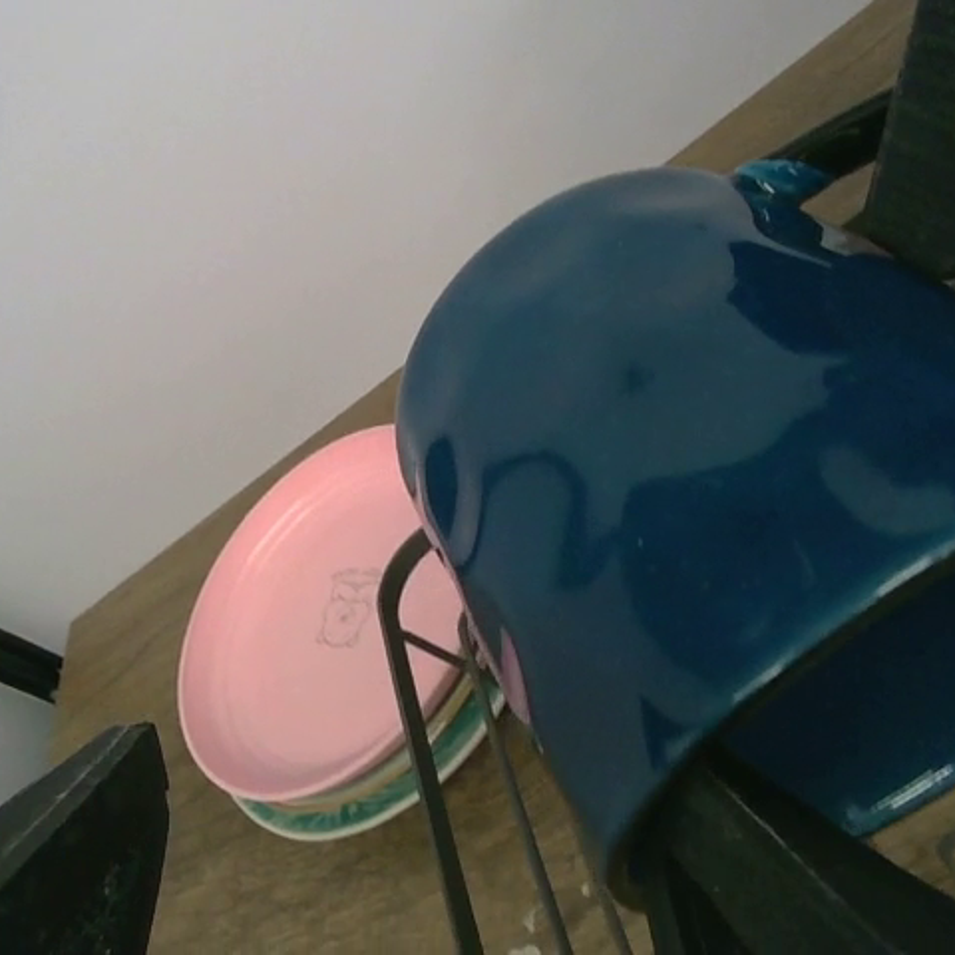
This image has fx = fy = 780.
[request] Distance from the end of the fingers to the dark blue mug at (709, 446), please. Write numbers in words.
[reply] five centimetres
[request] The pink plate at (285, 691) within 22 centimetres of the fingers' ends? Reply YES or NO.
[reply] NO
